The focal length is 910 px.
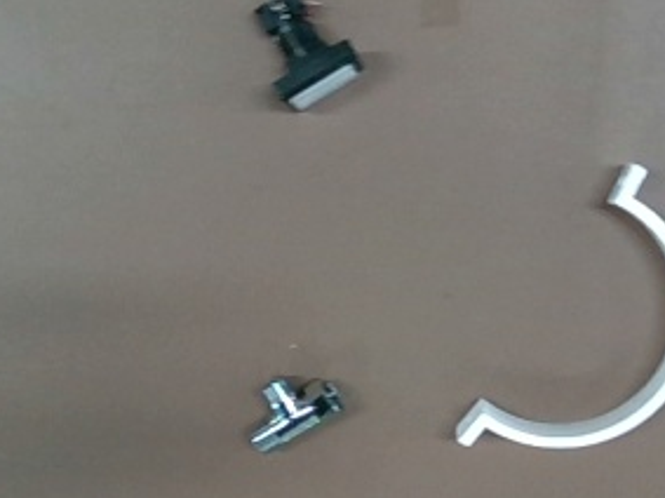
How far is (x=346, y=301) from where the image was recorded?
0.558 meters

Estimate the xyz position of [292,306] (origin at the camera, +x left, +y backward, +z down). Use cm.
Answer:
(2.4, -56.2, 3.6)

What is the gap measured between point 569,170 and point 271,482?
268mm

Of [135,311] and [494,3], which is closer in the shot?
[494,3]

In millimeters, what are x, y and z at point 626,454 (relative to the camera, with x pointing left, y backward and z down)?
(-183, -549, 128)

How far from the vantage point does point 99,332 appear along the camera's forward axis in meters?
0.577

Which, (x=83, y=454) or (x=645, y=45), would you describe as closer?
(x=645, y=45)

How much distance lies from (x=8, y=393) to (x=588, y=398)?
1.199 feet

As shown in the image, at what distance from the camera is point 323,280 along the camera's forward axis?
0.559m

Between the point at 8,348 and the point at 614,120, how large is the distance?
1.307ft

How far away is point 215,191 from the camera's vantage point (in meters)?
0.561

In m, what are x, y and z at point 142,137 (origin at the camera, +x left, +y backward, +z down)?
(0.114, -0.562, -0.066)

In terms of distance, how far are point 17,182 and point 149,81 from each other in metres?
0.103

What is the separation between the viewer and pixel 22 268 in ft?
1.896

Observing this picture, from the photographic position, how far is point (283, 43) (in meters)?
0.534

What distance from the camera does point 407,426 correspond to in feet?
1.843

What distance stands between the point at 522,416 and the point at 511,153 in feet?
0.529

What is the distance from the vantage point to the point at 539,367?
0.550 metres

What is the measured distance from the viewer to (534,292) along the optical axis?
1.791ft

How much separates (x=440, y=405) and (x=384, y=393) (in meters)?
0.036
